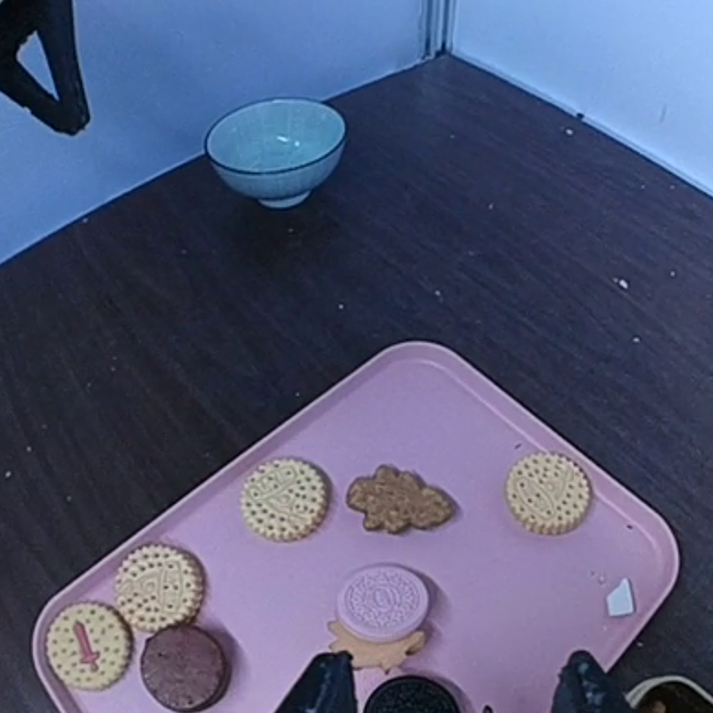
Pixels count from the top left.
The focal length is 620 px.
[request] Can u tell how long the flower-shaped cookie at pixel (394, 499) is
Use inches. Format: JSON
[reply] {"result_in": 2.2}
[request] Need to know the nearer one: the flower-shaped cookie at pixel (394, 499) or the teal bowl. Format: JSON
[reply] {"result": "flower-shaped cookie"}
